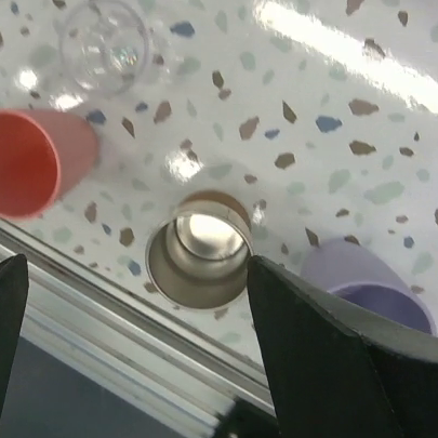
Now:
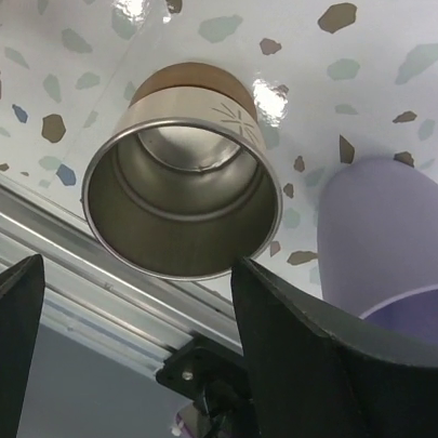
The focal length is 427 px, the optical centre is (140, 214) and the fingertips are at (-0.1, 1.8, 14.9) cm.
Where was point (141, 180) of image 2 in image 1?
[180, 261]
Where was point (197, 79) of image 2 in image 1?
[210, 197]
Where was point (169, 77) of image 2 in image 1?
[194, 196]
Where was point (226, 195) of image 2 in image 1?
[234, 269]
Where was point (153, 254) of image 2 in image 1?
[188, 301]
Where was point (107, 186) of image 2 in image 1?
[159, 256]
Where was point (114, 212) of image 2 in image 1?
[163, 275]
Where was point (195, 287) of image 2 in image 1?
[232, 358]
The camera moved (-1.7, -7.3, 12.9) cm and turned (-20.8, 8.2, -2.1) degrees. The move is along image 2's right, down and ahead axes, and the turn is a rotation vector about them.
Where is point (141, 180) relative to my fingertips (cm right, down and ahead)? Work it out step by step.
Match in image 1: (180, 261)
Lens distortion: small
Corrected for the turn = (180, 261) rotated by (20.8, -8.2, 2.1) degrees = (119, 104)
Disparity in y = 104 - 180 = -76 px
Pixels from centre = 104 - 214 = -110 px
Depth = (focal length · move down - pixels from centre · move ahead) / disparity = (427 · (-7.3) - (-110) · 12.9) / (-76) = (-3117.1 - (-1419)) / (-76) = -1698.1 / (-76) = 22.3 cm
Right of the camera = (x - centre x) · depth / focal length = (141 - 140) · 22.3 / 427 = 0.1 cm
Down from the camera = (y - centre y) · depth / focal length = (180 - 214) · 22.3 / 427 = -1.8 cm
Offset = (right, down, depth) - fingertips = (0.1, -1.8, 22.3) - (-0.1, 1.8, 14.9) = (0.2, -3.6, 7.4) cm
Between the fingers? no
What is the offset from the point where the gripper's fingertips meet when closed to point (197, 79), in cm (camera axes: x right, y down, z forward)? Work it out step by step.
Match in image 1: (210, 197)
Lens distortion: small
Corrected for the turn = (210, 197) rotated by (20.8, -8.2, 2.1) degrees = (154, 35)
Disparity in y = 35 - 79 = -44 px
Pixels from centre = 35 - 214 = -179 px
Depth = (focal length · move down - pixels from centre · move ahead) / disparity = (427 · (-7.3) - (-179) · 12.9) / (-44) = (-3117.1 - (-2309.1)) / (-44) = -808 / (-44) = 18.4 cm
Right of the camera = (x - centre x) · depth / focal length = (197 - 140) · 18.4 / 427 = 2.5 cm
Down from the camera = (y - centre y) · depth / focal length = (79 - 214) · 18.4 / 427 = -5.8 cm
Offset = (right, down, depth) - fingertips = (2.5, -5.8, 18.4) - (-0.1, 1.8, 14.9) = (2.6, -7.6, 3.5) cm
Between the fingers? no
